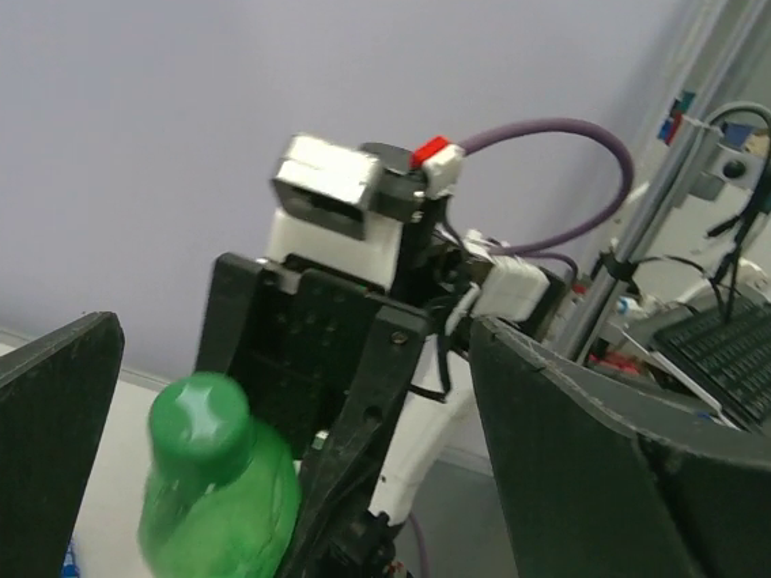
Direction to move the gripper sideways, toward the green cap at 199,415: left.
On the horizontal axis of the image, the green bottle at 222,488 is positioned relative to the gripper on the left.
